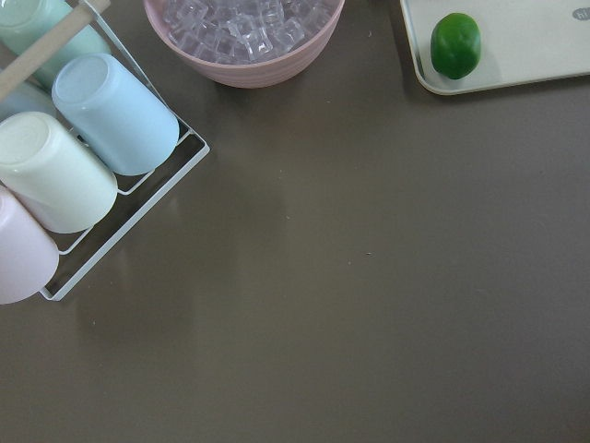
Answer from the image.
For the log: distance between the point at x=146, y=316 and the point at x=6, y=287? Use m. 0.128 m
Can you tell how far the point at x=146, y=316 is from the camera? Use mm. 435 mm
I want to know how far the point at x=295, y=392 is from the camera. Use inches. 16.1 in
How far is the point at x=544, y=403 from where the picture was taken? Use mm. 392 mm
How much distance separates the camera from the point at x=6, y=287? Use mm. 348 mm
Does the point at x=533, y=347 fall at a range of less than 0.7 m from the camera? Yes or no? yes
